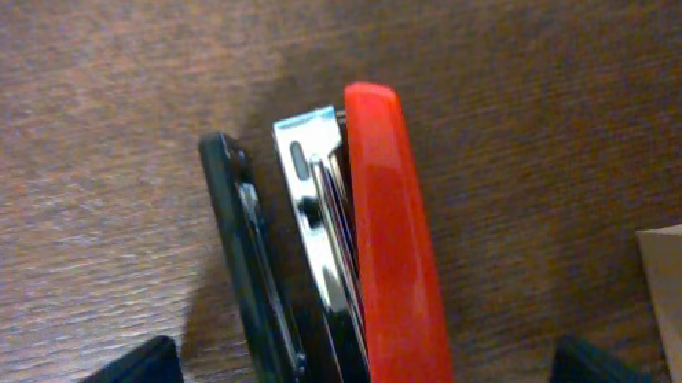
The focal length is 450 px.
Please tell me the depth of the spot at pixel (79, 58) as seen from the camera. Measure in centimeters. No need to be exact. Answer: I'd estimate 11 centimeters.
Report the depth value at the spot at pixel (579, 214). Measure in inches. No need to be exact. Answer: The spot at pixel (579, 214) sits about 4 inches away.
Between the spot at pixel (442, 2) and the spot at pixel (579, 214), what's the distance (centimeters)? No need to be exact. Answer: Straight line: 6 centimeters.
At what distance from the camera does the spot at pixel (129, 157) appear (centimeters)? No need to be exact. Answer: About 11 centimeters.
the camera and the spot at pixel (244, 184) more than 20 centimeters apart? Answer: No
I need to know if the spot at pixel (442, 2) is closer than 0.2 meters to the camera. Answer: Yes
